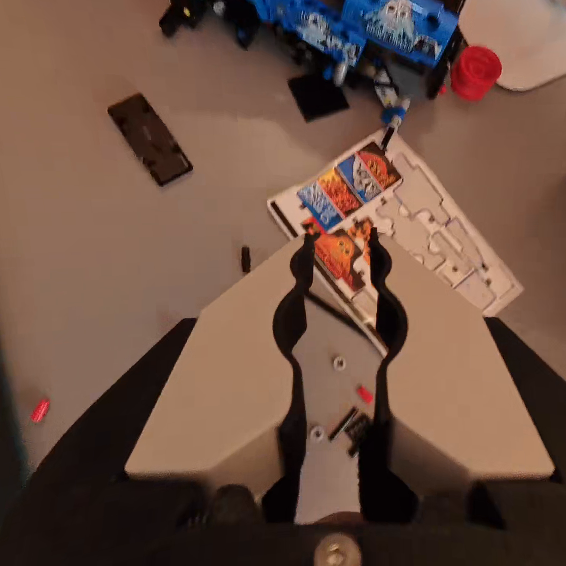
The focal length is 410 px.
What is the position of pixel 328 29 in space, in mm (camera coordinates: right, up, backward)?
(27, 139, -221)

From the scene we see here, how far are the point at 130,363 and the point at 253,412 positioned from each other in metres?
0.186

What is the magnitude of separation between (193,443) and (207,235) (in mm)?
197

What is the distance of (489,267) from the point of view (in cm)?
25.6

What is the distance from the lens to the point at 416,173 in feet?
0.871

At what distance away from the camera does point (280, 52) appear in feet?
0.924

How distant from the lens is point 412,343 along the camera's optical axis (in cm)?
8.4

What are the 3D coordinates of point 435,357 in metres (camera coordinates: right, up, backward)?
(0.032, -0.015, -0.080)

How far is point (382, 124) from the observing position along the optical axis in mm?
274

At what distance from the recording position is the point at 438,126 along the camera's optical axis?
0.275m

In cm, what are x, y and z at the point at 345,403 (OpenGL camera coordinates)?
(3.9, -7.1, -23.9)

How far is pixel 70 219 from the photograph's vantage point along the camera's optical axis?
257 millimetres

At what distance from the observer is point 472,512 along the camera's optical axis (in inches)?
2.36

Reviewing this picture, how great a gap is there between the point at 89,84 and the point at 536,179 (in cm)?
30.4

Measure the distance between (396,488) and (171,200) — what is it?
0.705ft

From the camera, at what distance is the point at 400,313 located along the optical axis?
0.308 ft
